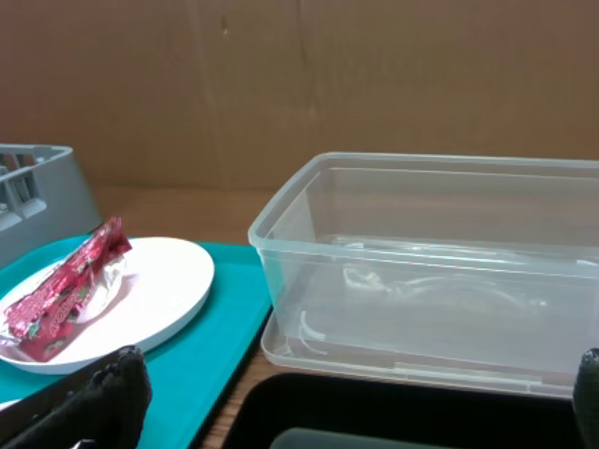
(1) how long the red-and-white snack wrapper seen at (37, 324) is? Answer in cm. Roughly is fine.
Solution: Approximately 13 cm.
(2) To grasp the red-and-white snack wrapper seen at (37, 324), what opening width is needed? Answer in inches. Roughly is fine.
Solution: Approximately 2 in.
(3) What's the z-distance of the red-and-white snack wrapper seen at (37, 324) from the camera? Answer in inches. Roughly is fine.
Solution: Approximately 13 in.
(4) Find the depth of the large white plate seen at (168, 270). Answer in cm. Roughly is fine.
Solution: Approximately 46 cm.
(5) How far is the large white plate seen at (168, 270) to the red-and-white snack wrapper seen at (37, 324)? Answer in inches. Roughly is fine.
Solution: Approximately 5 in.
